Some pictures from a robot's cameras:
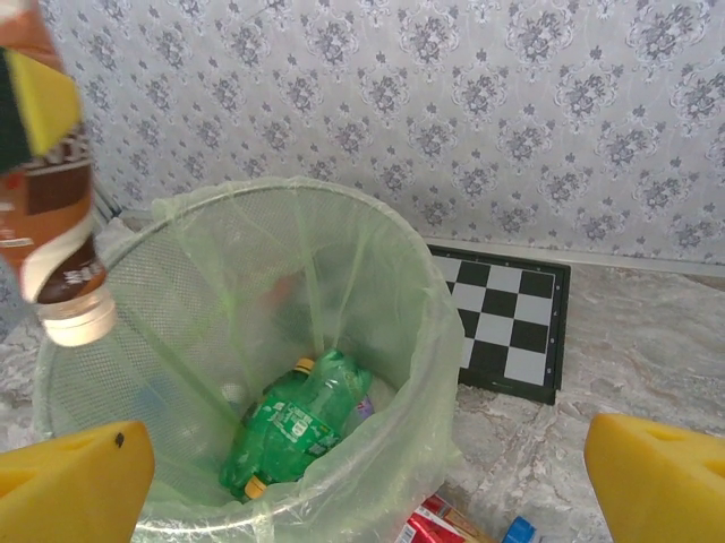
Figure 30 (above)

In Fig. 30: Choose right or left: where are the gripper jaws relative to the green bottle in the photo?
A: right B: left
A
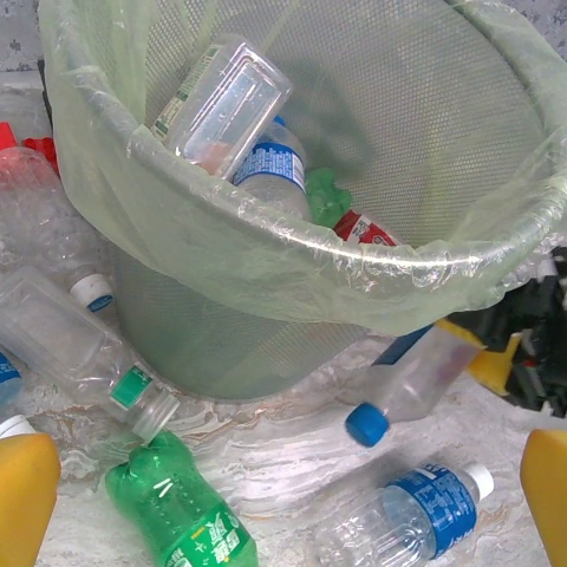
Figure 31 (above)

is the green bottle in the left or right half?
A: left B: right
A
